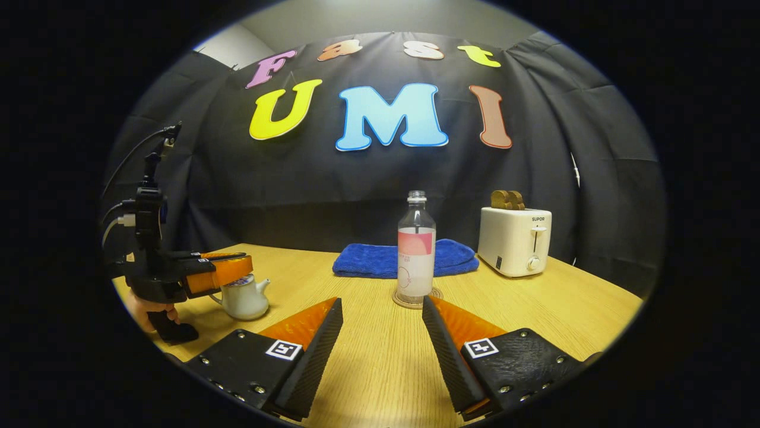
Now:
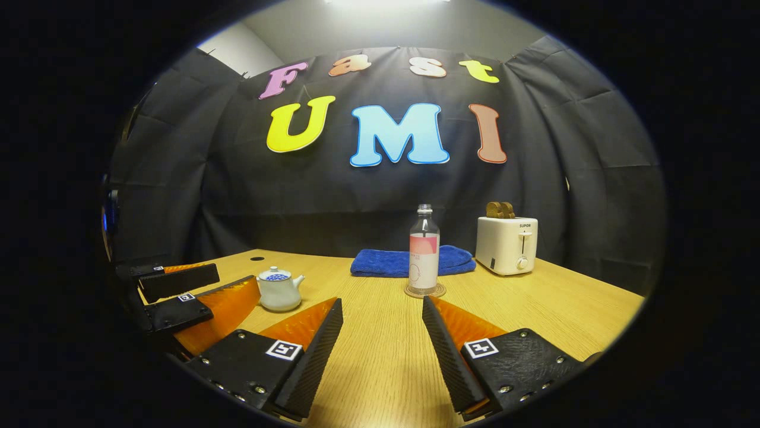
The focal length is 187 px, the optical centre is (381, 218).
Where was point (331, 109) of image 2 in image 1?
[317, 93]
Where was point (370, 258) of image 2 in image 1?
[357, 255]
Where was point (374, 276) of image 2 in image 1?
[360, 276]
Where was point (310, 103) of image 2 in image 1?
[295, 88]
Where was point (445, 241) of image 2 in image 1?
[442, 235]
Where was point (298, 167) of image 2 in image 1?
[281, 154]
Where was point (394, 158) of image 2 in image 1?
[385, 140]
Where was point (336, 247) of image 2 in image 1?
[323, 241]
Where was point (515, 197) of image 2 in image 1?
[521, 187]
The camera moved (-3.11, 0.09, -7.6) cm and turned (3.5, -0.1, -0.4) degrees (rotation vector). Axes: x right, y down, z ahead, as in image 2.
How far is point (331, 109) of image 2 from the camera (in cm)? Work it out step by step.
In image 1: (317, 93)
Lens distortion: too large to triangulate
Depth by eye: about 65.3 cm
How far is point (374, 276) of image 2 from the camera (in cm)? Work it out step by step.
In image 1: (360, 276)
Lens distortion: too large to triangulate
Depth by eye: about 46.7 cm
